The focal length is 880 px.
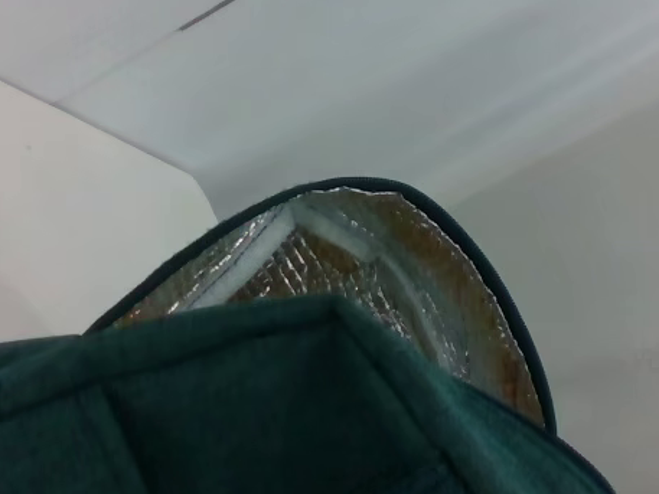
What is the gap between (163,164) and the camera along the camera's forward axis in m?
0.765

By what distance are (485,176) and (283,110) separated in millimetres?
633

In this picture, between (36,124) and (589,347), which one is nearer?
(36,124)

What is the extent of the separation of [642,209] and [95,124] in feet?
3.210

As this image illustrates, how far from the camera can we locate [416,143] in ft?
3.374

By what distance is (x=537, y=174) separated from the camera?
1399mm

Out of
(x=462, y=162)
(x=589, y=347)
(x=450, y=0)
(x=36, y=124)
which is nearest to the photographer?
(x=36, y=124)

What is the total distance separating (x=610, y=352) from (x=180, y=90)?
0.956 metres

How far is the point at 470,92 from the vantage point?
94.0 cm

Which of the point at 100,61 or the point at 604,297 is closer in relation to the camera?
the point at 100,61

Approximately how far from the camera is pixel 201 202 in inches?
32.04

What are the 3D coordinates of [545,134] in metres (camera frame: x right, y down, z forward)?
(0.309, -0.161, 1.259)

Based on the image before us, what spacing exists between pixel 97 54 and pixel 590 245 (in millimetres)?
1004

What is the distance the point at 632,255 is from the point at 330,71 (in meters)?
0.812

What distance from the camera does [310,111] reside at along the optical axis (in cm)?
79.9

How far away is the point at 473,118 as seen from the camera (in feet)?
3.382

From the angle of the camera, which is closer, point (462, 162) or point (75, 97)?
point (75, 97)

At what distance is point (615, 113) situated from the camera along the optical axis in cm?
132.1

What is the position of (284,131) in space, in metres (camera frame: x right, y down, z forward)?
(-0.042, -0.108, 0.821)

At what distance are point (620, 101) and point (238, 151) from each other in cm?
69.4

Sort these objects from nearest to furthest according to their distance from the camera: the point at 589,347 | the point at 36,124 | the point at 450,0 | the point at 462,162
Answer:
the point at 36,124, the point at 450,0, the point at 462,162, the point at 589,347

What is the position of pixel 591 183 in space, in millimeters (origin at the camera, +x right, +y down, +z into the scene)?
(412, -100, 1385)

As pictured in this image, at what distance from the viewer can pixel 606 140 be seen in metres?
1.382
